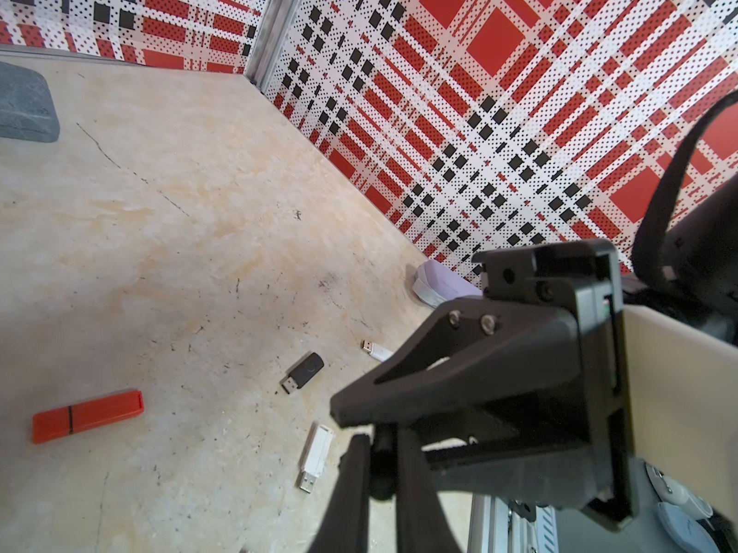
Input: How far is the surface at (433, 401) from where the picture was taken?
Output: Measured from the camera, the surface at (433, 401) is 98 millimetres away.
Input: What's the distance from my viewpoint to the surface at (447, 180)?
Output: The distance between the lens and the surface at (447, 180) is 655 millimetres.
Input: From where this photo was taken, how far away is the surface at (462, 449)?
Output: The camera depth at the surface at (462, 449) is 109 millimetres.
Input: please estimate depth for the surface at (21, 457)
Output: The surface at (21, 457) is at a depth of 199 millimetres.
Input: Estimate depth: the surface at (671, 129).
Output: The camera is separated from the surface at (671, 129) by 484 millimetres.
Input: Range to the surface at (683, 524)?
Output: From the viewpoint of this photo, the surface at (683, 524) is 570 millimetres away.
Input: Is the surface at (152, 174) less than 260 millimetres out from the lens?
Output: no
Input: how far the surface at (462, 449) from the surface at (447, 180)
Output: The surface at (447, 180) lies at a distance from the surface at (462, 449) of about 615 millimetres.
